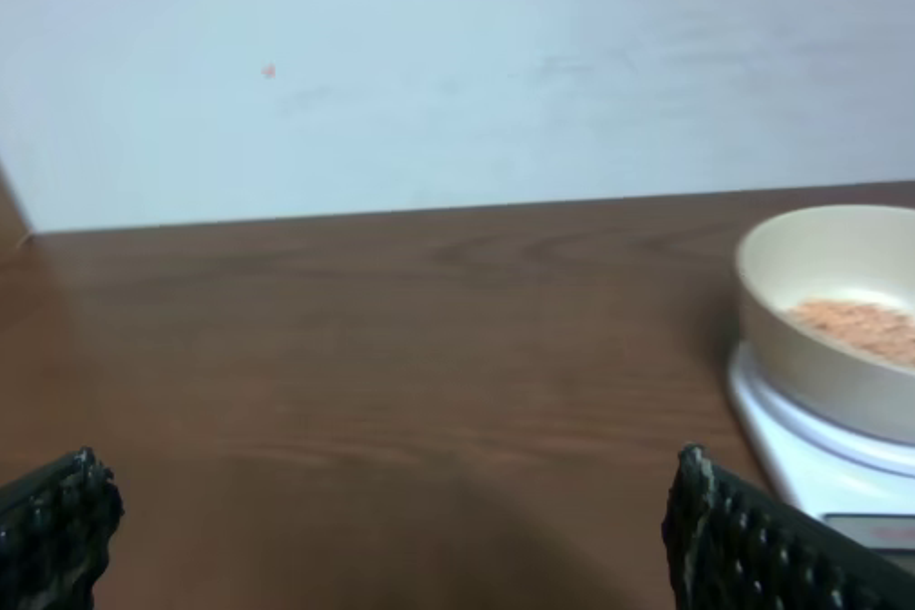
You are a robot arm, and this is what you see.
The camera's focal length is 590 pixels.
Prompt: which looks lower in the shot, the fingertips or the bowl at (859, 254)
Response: In the shot, the fingertips appear lower than the bowl at (859, 254).

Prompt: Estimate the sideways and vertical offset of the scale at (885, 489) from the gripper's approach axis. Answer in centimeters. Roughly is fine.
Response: Move 25 cm to the right and 15 cm down.

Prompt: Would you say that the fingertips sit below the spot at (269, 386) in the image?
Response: Yes.

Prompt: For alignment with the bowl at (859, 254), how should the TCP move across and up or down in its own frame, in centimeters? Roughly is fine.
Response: The in-plane displacement from the gripper axis to the bowl at (859, 254) amounts to 30 cm to the right and 8 cm down.

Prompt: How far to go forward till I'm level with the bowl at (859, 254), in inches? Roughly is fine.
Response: It's 11 in.

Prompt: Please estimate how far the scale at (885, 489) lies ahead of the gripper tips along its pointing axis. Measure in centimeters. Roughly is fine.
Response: Approximately 15 cm.

